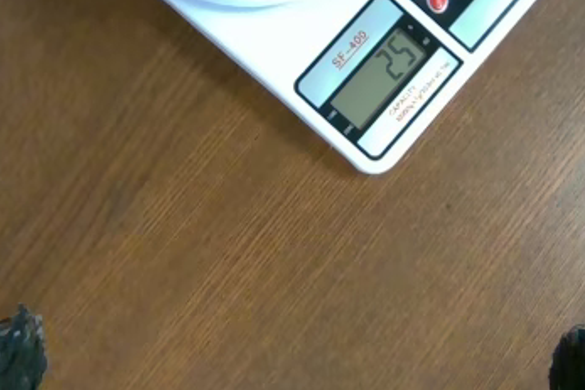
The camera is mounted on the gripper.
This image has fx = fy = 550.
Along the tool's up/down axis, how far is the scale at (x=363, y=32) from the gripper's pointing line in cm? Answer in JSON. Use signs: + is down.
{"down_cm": -1.0}

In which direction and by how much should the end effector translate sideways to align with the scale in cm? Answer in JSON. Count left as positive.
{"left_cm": -2.9}

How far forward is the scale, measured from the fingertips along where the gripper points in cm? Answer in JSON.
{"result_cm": 20.2}

